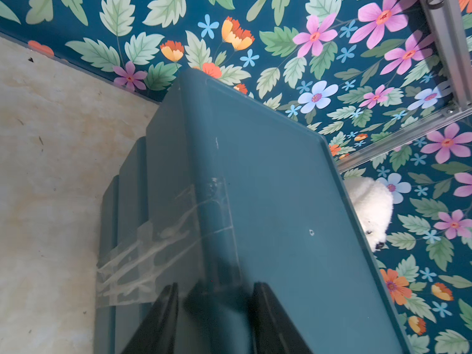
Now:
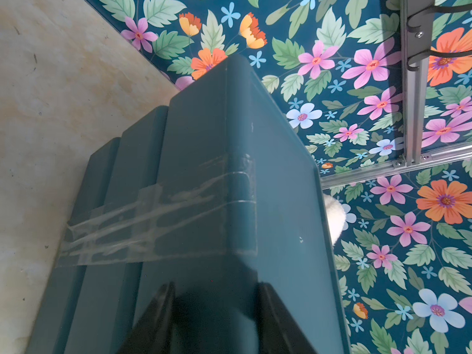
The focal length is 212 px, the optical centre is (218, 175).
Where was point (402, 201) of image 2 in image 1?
[467, 153]
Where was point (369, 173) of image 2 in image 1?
[415, 131]
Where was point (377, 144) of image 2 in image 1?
[415, 98]
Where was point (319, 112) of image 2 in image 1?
[334, 87]
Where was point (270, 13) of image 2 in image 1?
[249, 9]
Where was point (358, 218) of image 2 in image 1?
[413, 185]
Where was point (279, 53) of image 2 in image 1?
[271, 44]
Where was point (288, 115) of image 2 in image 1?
[299, 101]
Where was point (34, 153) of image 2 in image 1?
[57, 228]
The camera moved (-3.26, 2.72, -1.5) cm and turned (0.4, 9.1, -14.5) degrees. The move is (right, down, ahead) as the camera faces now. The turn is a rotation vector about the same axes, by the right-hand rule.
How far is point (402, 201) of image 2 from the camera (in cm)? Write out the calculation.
Same point in image 1: (467, 153)
Lens distortion: small
With the camera's turn undone = (467, 153) rotated by (-0.4, -9.1, 14.5) degrees = (397, 208)
Shift in y = 208 - 201 = 7 px, too small to triangulate
Estimated depth ≈ 64.5 cm
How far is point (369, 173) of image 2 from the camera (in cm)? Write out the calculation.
Same point in image 1: (415, 131)
Lens distortion: small
With the camera's turn undone = (415, 131) rotated by (-0.4, -9.1, 14.5) degrees = (364, 178)
Shift in x = 364 - 369 = -5 px, too small to triangulate
Estimated depth ≈ 70.6 cm
